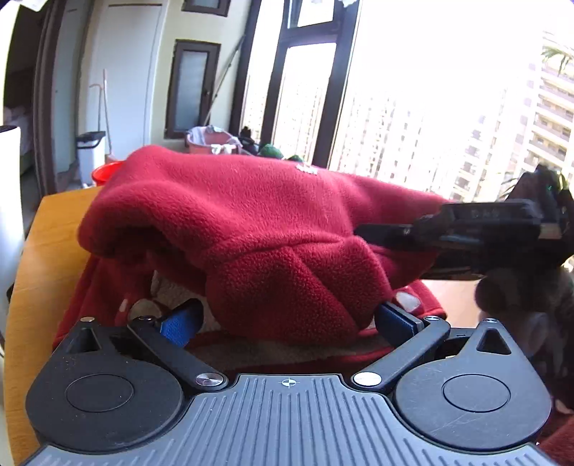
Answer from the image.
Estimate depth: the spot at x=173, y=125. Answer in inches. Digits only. 89.4
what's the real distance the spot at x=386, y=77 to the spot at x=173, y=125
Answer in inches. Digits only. 78.2
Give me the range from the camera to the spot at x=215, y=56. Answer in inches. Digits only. 82.4
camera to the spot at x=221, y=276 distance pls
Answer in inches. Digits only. 4.8
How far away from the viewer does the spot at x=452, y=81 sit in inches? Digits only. 33.7
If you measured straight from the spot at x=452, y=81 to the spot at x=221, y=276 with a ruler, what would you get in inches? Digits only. 49.7
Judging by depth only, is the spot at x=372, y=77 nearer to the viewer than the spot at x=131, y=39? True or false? true
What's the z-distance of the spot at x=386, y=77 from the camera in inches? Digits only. 44.3
